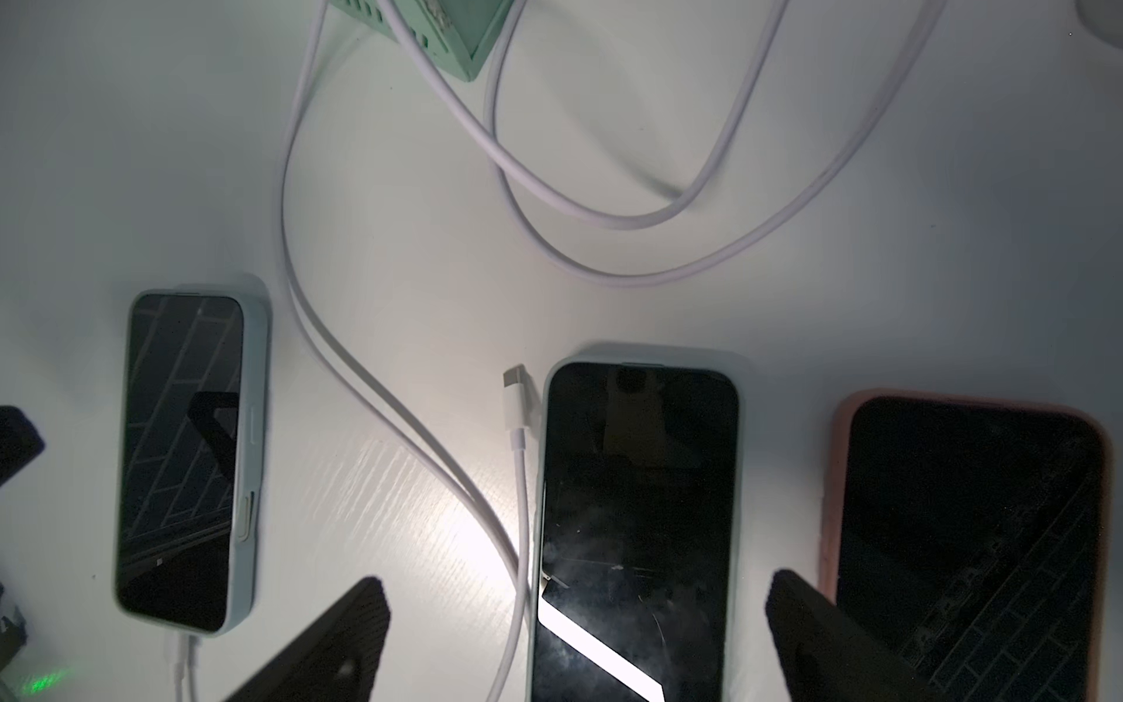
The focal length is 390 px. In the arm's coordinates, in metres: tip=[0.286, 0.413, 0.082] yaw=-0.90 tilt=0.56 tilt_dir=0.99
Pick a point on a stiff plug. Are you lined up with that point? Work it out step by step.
Stiff plug: at (181, 653)
Spot straight below the gripper: (598, 512)
Error right in the picture ≈ -0.207 m
Error up in the picture ≈ -0.077 m
Picture right, in the arm's axes = (cos(yaw), sin(yaw)) = (cos(-0.90), sin(-0.90)) = (0.622, -0.783)
Picture up, in the arm's axes = (-sin(yaw), cos(yaw)) = (0.783, 0.622)
Move = error right × picture right + error up × picture up = -0.207 × (0.622, -0.783) + (-0.077) × (0.783, 0.622) = (-0.189, 0.114) m
Target = tip + move = (0.286, 0.413) + (-0.189, 0.114) = (0.097, 0.527) m
Length of the move = √((-0.189)² + 0.114²) = 0.221 m
Lined up (within 0.02 m)? 0.221 ≥ 0.02, so no
